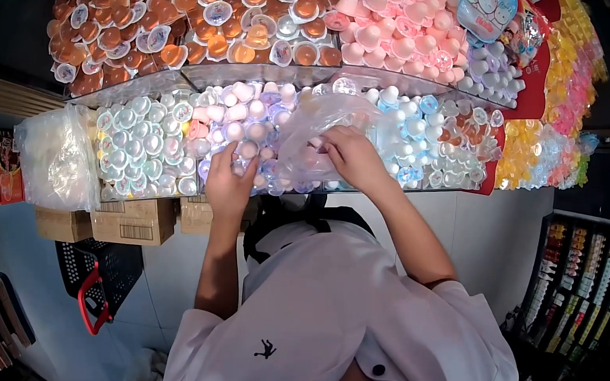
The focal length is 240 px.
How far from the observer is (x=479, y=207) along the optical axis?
2065 mm

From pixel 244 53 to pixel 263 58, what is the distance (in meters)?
0.039

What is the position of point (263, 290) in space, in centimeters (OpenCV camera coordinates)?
(-6.1, 15.4, 34.8)

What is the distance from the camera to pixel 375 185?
39.8 centimetres

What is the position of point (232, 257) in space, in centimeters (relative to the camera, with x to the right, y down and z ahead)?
(-14.2, 13.4, 45.4)

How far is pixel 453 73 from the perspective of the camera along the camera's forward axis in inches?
16.55

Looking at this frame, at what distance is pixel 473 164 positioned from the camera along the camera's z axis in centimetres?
63.6

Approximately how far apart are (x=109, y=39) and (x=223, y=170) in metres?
0.338

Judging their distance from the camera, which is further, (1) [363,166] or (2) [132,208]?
(2) [132,208]

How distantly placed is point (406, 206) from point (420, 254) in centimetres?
8.9

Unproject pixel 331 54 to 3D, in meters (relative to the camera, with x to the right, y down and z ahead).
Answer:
(0.052, -0.245, 0.391)

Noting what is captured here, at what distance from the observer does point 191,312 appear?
35.0 cm

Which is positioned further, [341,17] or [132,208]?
[132,208]

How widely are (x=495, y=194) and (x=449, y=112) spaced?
242.7 cm

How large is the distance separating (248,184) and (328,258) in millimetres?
206

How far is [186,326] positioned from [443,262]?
44.1 centimetres

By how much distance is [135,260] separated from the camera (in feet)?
4.013

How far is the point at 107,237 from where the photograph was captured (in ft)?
2.328

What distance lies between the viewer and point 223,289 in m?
0.417

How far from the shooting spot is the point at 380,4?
0.322 meters
